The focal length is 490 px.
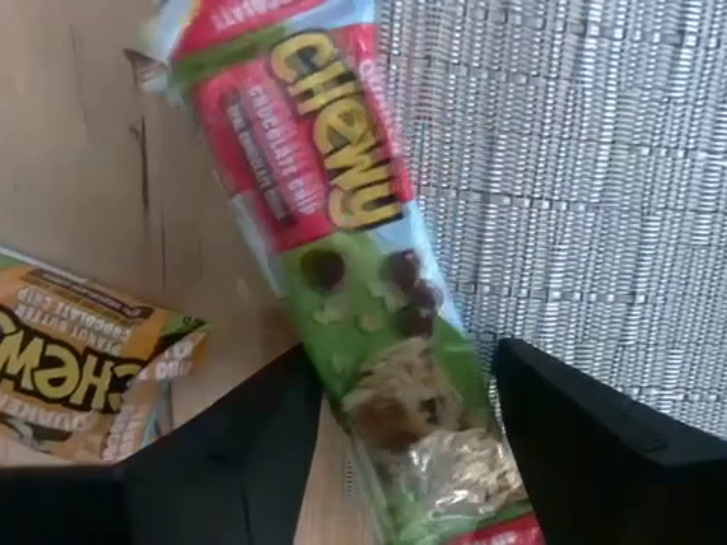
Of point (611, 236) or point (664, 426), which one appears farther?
point (611, 236)

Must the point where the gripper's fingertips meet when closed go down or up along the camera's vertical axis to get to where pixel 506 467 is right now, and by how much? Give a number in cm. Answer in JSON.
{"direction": "down", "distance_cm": 1.8}

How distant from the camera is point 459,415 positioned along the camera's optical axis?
0.090 meters

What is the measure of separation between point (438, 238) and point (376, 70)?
0.033 m

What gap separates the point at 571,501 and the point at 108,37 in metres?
0.106

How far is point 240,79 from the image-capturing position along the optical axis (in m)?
0.078

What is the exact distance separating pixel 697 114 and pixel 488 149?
0.140ft

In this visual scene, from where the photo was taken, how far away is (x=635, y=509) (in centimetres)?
5.8

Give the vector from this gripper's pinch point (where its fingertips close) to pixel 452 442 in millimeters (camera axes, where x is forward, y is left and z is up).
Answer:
(-19, -6, -13)

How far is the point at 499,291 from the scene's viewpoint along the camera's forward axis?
3.94 inches

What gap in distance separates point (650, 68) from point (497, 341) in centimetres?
6.0

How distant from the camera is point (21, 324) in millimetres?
88

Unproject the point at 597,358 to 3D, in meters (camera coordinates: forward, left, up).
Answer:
(0.106, -0.050, -0.018)

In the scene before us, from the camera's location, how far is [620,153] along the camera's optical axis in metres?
0.096

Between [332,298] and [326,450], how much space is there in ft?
0.129

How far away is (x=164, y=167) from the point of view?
3.49 inches

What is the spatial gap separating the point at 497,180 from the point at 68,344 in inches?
3.37

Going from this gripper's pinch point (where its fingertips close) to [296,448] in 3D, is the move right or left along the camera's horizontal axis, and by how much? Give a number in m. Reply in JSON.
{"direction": "left", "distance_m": 0.021}

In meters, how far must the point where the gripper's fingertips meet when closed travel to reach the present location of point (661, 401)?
0.058

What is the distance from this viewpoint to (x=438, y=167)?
93 millimetres

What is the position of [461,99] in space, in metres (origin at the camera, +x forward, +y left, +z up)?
(0.091, -0.018, 0.032)

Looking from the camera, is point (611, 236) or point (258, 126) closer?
point (258, 126)

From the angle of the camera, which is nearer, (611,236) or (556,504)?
(556,504)

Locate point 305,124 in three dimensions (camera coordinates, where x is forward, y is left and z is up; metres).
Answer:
(0.079, 0.009, 0.024)

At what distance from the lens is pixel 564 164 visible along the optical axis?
96 millimetres
